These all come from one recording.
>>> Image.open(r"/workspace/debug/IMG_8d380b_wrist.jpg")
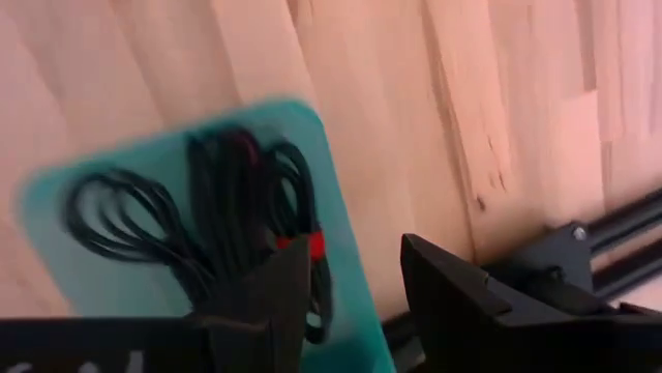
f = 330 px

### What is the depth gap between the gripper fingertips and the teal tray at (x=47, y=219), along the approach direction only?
about 66 millimeters

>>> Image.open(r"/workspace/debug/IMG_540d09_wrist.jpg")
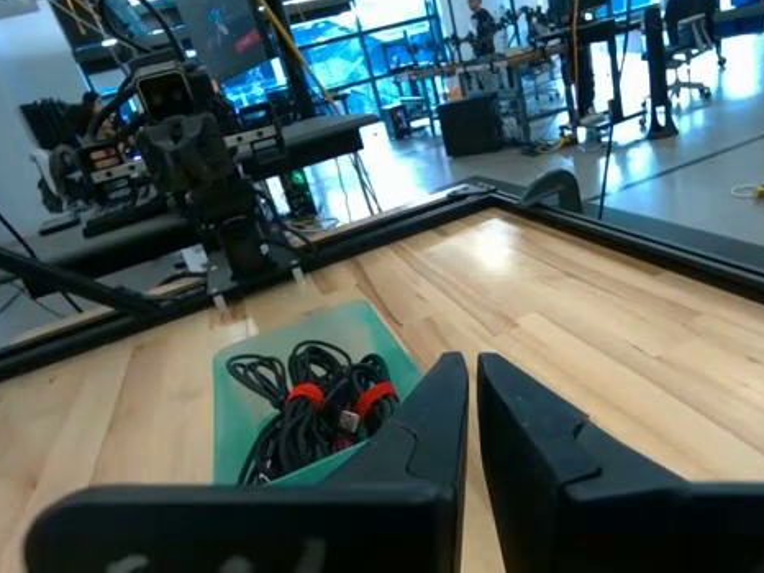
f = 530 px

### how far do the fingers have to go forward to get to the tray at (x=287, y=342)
about 281 millimeters

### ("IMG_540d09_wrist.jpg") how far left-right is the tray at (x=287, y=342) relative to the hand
left 121 millimeters

